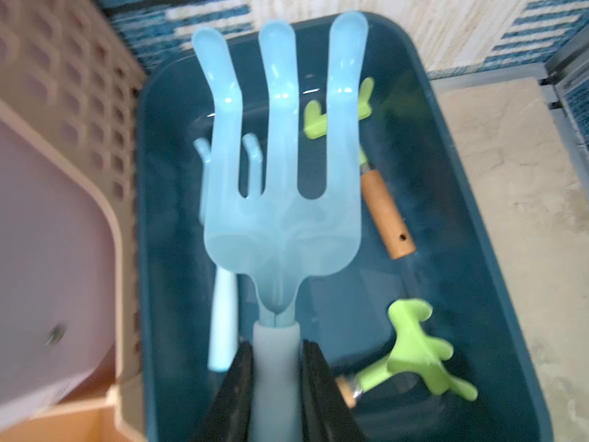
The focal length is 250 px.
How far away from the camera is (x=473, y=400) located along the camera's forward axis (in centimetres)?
20.2

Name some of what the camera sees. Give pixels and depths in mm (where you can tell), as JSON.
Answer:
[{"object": "storage box", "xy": [438, 214], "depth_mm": 216}, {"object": "light blue hand rake", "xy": [277, 214]}]

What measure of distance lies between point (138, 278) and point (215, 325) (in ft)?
0.237

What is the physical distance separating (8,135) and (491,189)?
376 mm

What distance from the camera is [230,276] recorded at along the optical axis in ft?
0.730

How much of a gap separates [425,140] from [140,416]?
28.4 cm

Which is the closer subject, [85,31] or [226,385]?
[226,385]

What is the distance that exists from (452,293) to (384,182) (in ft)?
0.364

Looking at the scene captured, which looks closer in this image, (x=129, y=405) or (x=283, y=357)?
(x=283, y=357)

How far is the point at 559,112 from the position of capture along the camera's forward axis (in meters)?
0.284

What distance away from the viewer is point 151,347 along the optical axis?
168 mm

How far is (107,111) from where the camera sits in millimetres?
172

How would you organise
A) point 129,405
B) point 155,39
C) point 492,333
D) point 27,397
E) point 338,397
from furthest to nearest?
point 155,39 → point 492,333 → point 129,405 → point 27,397 → point 338,397

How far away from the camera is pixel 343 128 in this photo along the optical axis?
0.117m

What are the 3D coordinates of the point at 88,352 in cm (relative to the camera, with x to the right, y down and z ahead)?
(-13.2, 7.8, 15.0)

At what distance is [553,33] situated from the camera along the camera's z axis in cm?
28.0

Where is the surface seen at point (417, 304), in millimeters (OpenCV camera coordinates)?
(108, 69, 228)

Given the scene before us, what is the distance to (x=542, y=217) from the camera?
10.14 inches
